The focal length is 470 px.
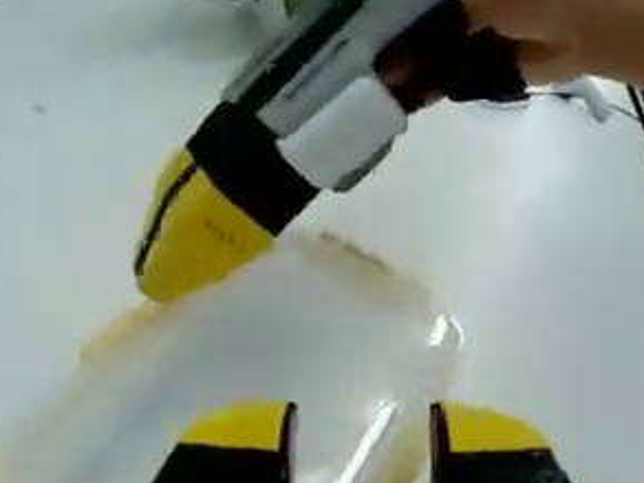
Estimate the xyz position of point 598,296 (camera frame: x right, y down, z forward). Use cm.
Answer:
(22.4, 5.1, 33.1)

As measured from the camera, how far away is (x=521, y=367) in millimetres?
269

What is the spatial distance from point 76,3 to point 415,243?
0.719 metres

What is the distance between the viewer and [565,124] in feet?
2.015

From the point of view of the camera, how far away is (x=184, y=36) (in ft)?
1.927

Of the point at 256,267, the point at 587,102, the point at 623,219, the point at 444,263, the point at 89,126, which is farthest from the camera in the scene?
the point at 587,102

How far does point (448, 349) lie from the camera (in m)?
0.274

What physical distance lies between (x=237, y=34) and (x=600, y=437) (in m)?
0.649

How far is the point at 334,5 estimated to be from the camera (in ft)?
0.488

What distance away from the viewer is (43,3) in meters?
0.635

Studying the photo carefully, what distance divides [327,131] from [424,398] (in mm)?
180

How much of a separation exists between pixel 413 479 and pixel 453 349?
0.092m

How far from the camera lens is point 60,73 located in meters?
0.444

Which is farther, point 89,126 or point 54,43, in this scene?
point 54,43

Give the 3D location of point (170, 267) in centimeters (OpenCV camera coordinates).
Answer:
(-4.6, 0.9, 13.6)

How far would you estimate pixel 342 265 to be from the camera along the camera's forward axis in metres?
0.313

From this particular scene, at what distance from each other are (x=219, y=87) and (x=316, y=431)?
384 millimetres

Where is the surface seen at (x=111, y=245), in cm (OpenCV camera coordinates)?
(-13.8, 0.6, 28.4)

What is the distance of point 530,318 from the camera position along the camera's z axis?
30.2 cm

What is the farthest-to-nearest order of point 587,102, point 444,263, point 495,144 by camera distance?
point 587,102, point 495,144, point 444,263

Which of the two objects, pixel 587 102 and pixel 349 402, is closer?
pixel 349 402

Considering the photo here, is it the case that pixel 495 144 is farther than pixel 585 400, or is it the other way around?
pixel 495 144

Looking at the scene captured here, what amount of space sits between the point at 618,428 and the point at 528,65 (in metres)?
0.234
